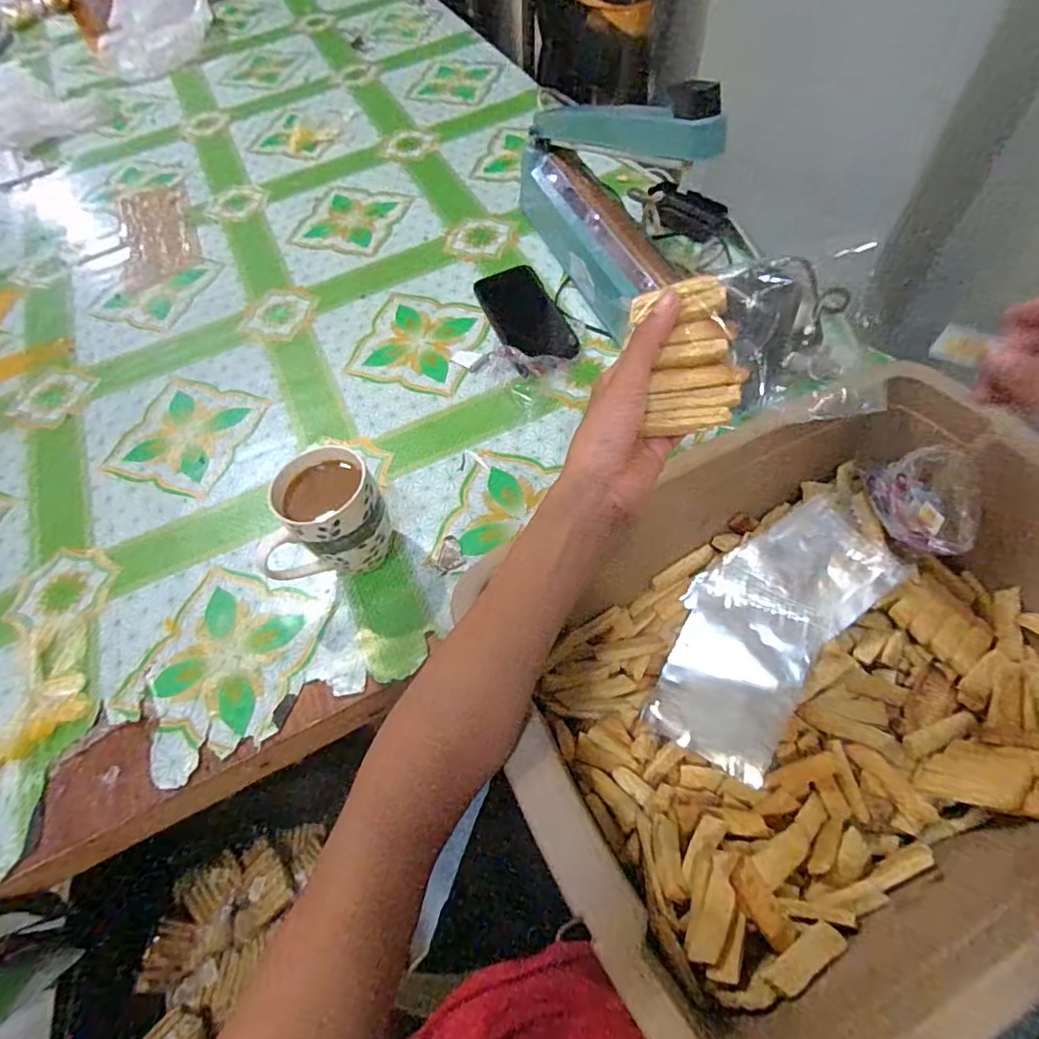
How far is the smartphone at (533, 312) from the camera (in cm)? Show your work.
Edge pixels: (513, 267), (565, 360)
True span across the view ~ 13.0 cm
Span in pixels = sqrt((565 - 513)**2 + (360 - 267)**2) = 107 px
Focal length ~ 560 px
Distance from the camera = focal length * true span / span in pixels = 560 * 13.0 / 107 = 68.0 cm
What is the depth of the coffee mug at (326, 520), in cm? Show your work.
Edge pixels: (329, 445), (329, 571)
True span across the view ~ 11.1 cm
Span in pixels = 571 - 445 = 126 px
Distance from the camera = focal length * true span / span in pixels = 560 * 11.1 / 126 = 49.3 cm
